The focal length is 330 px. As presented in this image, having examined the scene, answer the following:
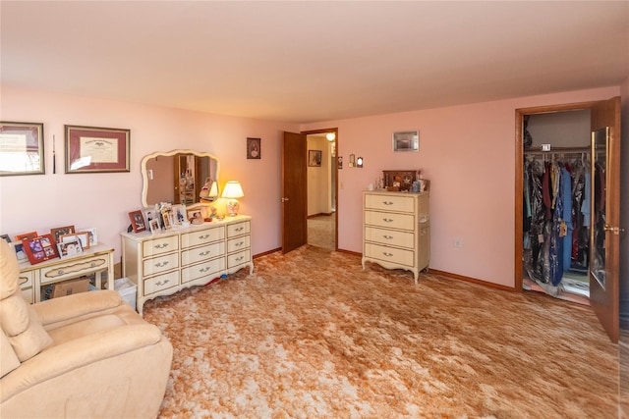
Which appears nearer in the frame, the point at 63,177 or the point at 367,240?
the point at 63,177

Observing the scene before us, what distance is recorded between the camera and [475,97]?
3.60 metres

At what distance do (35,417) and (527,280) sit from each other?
457 cm

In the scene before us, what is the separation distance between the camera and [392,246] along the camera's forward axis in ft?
13.8

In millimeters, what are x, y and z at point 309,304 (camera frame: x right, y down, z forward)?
(-56, 990, 3453)

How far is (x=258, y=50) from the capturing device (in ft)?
6.89

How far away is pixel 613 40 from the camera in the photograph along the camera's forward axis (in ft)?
6.61

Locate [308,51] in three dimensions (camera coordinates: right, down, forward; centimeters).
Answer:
(-4, -101, 212)

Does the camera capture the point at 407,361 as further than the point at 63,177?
No

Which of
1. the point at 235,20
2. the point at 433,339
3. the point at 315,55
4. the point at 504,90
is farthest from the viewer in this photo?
the point at 504,90

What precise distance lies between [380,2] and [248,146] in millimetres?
3585

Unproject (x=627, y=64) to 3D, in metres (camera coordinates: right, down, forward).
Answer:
(2.36, -1.09, 2.50)

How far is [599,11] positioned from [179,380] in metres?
3.20

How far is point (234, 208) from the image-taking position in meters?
4.45

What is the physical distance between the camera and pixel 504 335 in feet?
9.29

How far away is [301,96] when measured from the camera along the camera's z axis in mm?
3416

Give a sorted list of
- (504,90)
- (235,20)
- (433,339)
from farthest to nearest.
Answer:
1. (504,90)
2. (433,339)
3. (235,20)

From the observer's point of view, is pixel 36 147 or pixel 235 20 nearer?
pixel 235 20

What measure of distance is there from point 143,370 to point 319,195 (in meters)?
7.68

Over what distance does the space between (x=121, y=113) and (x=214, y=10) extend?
2502mm

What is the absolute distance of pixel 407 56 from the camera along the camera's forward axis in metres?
2.24

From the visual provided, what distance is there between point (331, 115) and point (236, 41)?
9.31 feet

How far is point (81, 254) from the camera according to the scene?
114 inches
